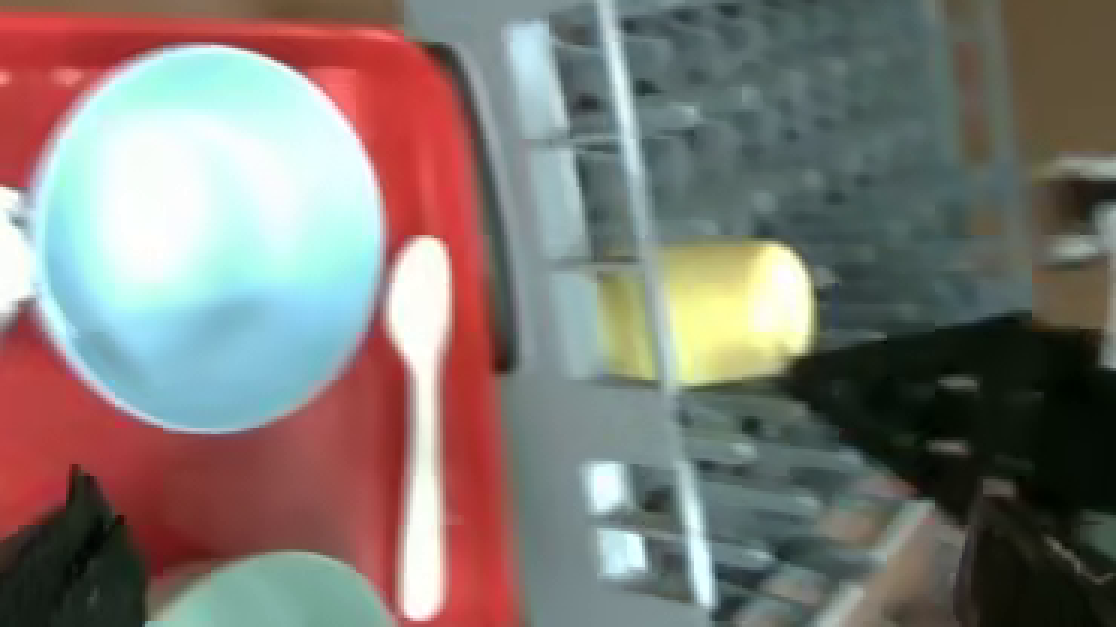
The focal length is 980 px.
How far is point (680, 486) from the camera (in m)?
0.40
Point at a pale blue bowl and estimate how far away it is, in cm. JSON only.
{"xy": [209, 230], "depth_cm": 34.5}
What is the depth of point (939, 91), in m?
0.75
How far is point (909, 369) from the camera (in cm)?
32.9
